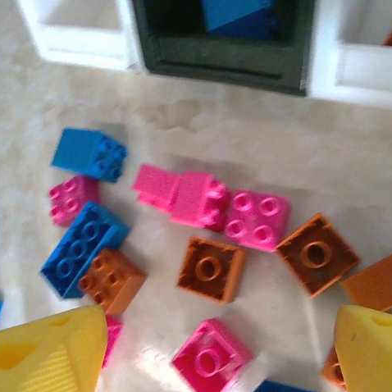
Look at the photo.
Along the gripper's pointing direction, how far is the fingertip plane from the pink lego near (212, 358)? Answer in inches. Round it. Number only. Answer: 2
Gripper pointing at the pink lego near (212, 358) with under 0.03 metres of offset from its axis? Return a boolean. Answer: False
